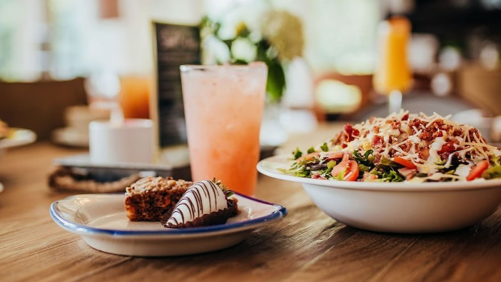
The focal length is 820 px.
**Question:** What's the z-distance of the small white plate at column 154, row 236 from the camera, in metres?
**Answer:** 0.637

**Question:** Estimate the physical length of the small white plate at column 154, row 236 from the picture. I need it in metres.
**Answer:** 0.186

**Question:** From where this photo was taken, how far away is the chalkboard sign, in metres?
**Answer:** 1.192

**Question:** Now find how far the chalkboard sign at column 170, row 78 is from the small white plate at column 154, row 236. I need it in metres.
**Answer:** 0.580

